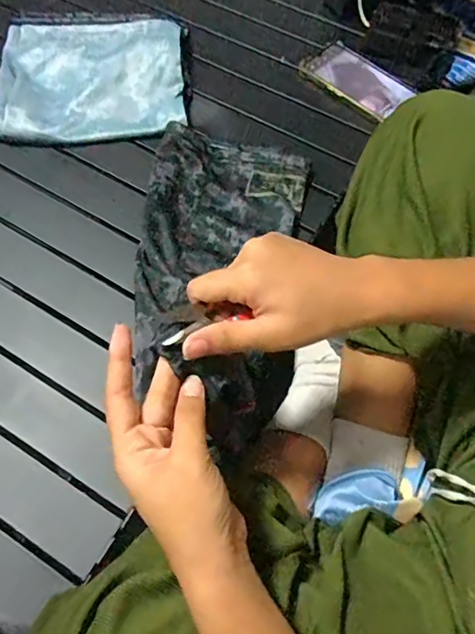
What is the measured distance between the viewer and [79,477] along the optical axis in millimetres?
419

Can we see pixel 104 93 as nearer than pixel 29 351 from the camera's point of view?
No

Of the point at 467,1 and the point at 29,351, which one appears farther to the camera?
the point at 467,1

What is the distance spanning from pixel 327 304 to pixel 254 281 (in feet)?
0.16

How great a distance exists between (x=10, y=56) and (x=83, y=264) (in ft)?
1.13

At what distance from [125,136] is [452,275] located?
43.2 cm

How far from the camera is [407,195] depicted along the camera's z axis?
427 mm

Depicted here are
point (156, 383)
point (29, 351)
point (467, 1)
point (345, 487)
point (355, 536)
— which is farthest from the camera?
point (467, 1)

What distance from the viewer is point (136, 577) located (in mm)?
298

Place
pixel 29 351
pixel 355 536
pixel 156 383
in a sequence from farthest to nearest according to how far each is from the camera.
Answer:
pixel 29 351 → pixel 355 536 → pixel 156 383

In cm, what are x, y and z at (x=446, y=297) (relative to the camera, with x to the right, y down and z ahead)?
(13.2, -1.2, 31.0)

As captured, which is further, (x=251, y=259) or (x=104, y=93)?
(x=104, y=93)

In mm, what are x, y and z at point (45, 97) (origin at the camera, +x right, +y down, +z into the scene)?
(-241, -274, 610)

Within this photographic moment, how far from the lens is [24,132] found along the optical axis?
57.5 cm

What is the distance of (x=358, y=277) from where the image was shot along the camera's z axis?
12.35 inches

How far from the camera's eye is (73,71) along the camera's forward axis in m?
0.63

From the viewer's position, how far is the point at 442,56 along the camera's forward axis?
712mm

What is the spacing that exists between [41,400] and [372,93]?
552 mm

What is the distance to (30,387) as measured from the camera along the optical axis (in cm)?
45.3

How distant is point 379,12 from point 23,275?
0.62 meters

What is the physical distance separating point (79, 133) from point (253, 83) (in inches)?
9.77

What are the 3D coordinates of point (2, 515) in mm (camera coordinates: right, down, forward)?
(-195, 165, 398)

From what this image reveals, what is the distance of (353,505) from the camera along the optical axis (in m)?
0.41
